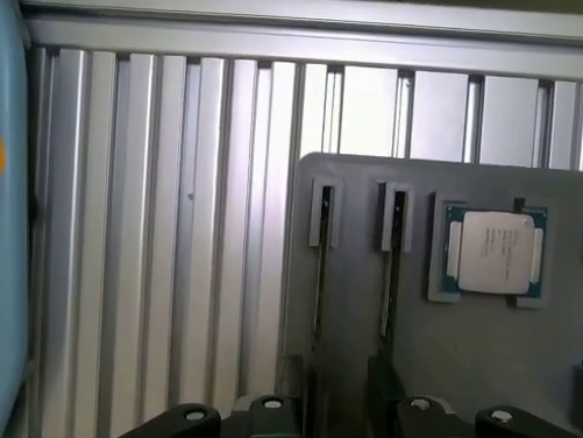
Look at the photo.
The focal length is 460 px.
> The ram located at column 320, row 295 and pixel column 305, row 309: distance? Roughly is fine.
1 centimeter
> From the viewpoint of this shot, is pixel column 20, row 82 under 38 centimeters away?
Yes
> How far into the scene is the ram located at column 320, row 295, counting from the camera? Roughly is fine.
25 centimeters
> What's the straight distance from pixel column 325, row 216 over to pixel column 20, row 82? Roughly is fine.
17 centimeters
